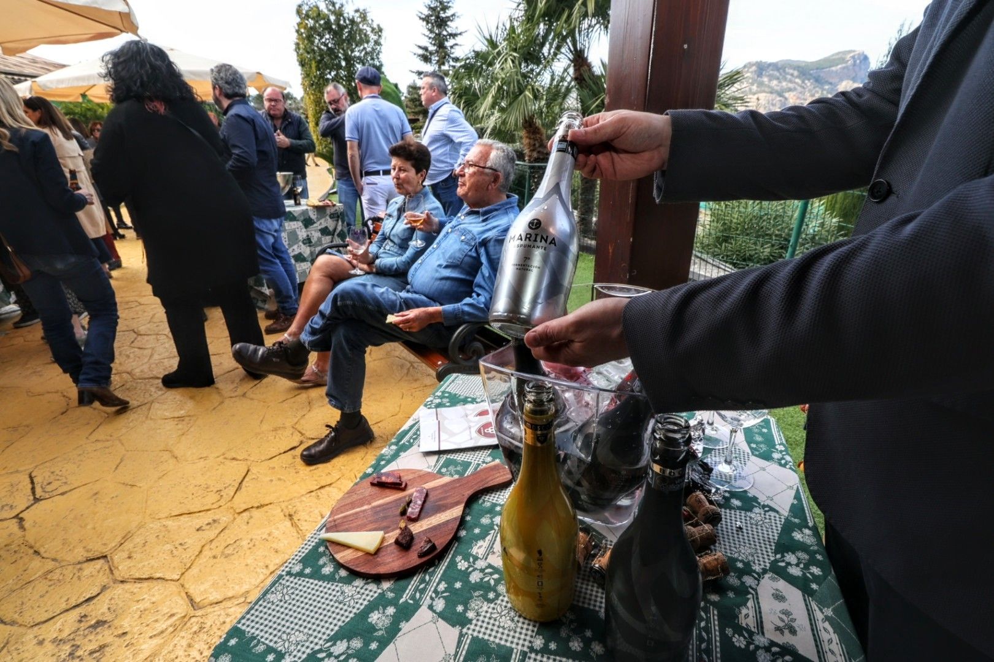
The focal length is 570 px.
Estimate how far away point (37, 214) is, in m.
2.301
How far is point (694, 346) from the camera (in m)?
0.619
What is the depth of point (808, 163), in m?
0.924
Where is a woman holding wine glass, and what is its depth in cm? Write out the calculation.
Location: (373, 252)
Opposite edges: (300, 381), (429, 153)
Size in pixels = √((429 − 300)² + (381 − 153)²) = 262 px
Actual size ≈ 113.6 cm
Distance from the camera = focal length × actual size / size in pixels = 570 × 113.6 / 262 = 247.1 cm
